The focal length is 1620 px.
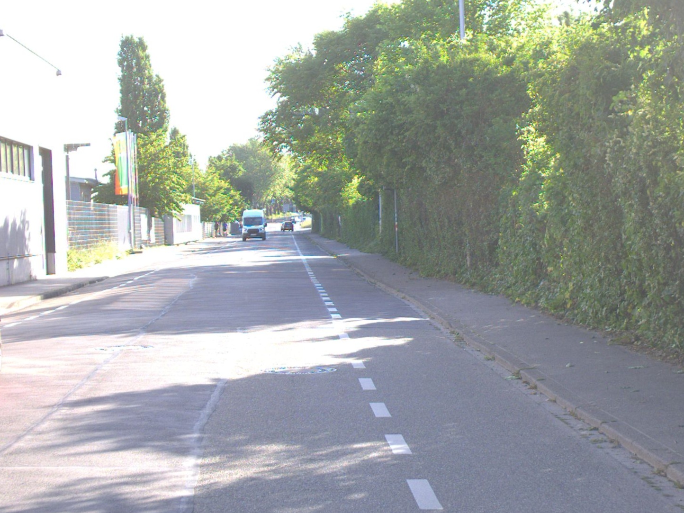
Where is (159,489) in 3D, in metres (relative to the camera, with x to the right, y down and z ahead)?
(-1.03, 1.31, 9.20)

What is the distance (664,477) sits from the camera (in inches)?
387

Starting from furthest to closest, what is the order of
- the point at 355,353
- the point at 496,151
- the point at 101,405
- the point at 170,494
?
the point at 496,151 > the point at 355,353 > the point at 101,405 > the point at 170,494

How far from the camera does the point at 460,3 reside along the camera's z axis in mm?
36522

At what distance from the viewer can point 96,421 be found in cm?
1209

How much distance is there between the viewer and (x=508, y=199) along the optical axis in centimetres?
3129

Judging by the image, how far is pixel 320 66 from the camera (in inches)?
2273

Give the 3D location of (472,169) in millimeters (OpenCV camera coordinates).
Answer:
(2735, -1813, 34080)

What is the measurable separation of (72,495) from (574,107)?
1244cm

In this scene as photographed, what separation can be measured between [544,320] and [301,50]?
4078 cm

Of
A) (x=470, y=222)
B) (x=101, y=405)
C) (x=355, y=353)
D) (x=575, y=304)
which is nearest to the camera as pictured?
(x=101, y=405)

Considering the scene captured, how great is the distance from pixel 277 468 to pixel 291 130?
52098 mm

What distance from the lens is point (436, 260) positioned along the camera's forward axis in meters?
45.9

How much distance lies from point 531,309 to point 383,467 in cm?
1453

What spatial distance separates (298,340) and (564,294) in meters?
5.50

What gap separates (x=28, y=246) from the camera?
155ft

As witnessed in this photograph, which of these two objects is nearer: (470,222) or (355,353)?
(355,353)

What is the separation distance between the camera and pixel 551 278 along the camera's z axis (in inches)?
1026

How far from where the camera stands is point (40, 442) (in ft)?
35.9

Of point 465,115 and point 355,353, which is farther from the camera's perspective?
point 465,115

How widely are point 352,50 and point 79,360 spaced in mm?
41162

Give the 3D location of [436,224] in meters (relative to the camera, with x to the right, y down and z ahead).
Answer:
(2.57, -0.87, 44.15)

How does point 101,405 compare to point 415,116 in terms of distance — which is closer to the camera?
point 101,405
